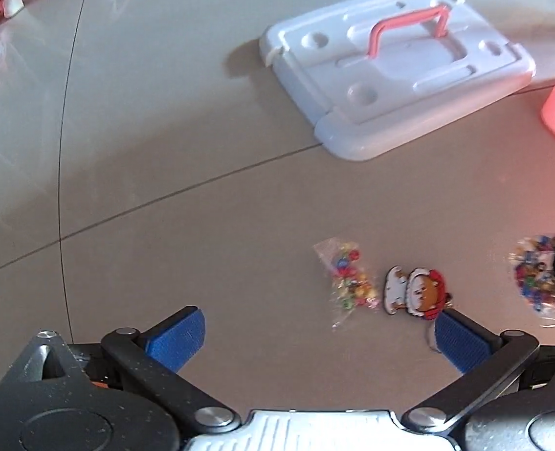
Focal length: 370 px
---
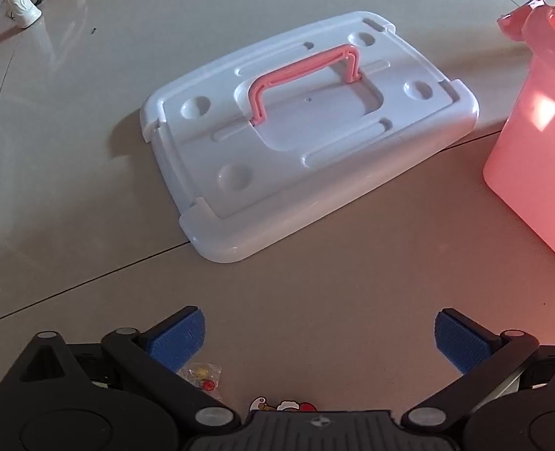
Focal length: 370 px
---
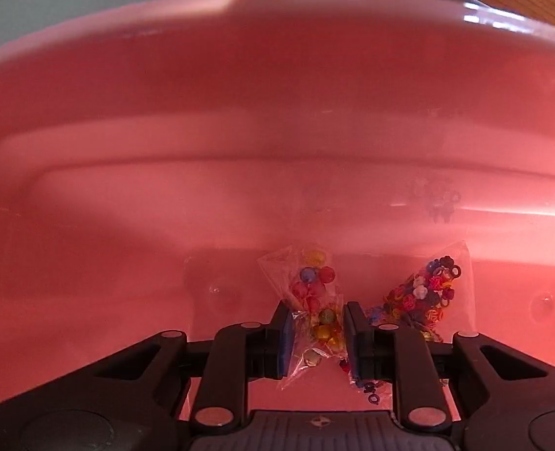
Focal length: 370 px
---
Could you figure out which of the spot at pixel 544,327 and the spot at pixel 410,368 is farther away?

the spot at pixel 544,327

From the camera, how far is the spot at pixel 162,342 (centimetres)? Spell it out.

nine centimetres

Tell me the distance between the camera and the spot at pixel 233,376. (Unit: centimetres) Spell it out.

eight centimetres

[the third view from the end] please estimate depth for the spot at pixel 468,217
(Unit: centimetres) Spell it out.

twenty-seven centimetres

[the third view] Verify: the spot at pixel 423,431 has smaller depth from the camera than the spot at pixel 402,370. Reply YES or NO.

YES

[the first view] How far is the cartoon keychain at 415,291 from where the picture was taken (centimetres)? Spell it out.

twenty-five centimetres

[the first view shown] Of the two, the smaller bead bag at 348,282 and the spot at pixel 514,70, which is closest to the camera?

the smaller bead bag at 348,282

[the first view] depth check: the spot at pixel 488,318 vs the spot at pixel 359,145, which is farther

the spot at pixel 359,145

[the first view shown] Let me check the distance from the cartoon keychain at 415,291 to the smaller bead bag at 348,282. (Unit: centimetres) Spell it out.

five centimetres

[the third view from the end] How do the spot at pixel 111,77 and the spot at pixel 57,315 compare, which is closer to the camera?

the spot at pixel 57,315

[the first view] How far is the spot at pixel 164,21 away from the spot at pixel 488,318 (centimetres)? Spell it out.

forty-nine centimetres

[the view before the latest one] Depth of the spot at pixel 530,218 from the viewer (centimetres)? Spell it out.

twenty-three centimetres

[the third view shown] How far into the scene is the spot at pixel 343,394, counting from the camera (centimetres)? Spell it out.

seventeen centimetres

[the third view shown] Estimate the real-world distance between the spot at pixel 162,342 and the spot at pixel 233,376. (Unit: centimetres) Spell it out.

three centimetres

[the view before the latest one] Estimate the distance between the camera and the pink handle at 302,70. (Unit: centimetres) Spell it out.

twenty-seven centimetres

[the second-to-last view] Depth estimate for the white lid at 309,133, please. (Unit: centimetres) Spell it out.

twenty-eight centimetres

